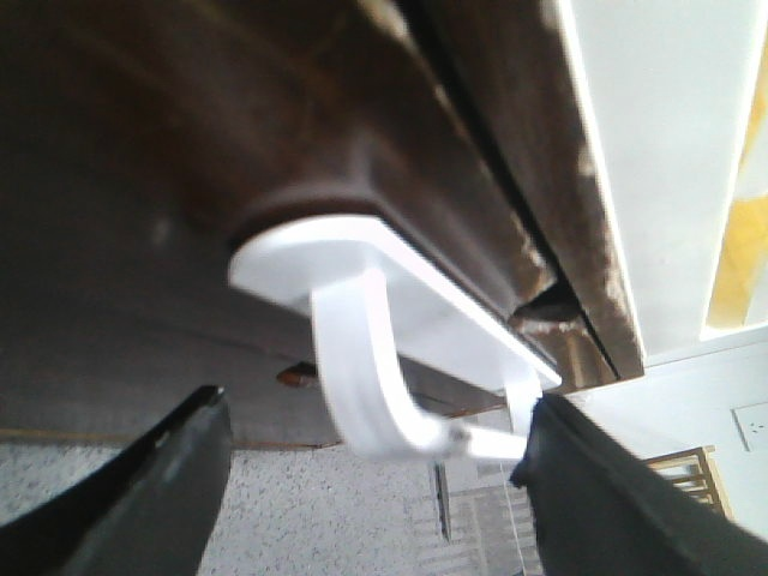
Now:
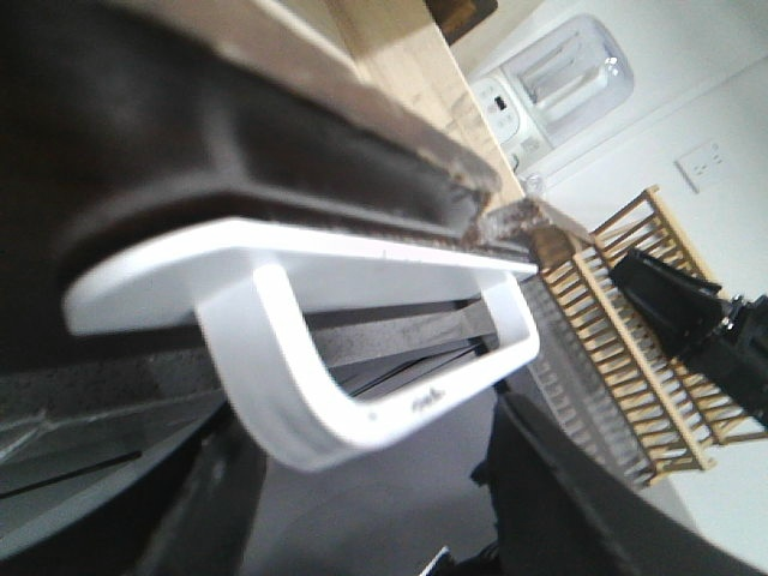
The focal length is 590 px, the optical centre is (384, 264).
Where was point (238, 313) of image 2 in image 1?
moved
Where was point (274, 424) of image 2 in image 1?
moved
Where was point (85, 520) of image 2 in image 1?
on the gripper
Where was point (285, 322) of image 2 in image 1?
moved
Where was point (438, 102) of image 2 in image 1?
hidden
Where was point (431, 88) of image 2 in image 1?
hidden
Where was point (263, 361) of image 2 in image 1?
moved
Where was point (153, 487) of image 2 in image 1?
on the gripper
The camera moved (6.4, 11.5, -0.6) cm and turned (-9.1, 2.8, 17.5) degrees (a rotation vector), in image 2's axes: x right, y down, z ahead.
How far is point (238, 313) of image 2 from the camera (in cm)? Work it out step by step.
Match in image 1: it moved, so can't triangulate
Depth by eye ~ 9.2 cm
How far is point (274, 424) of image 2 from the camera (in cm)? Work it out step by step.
Match in image 1: it moved, so can't triangulate
Depth by eye ~ 9.1 cm
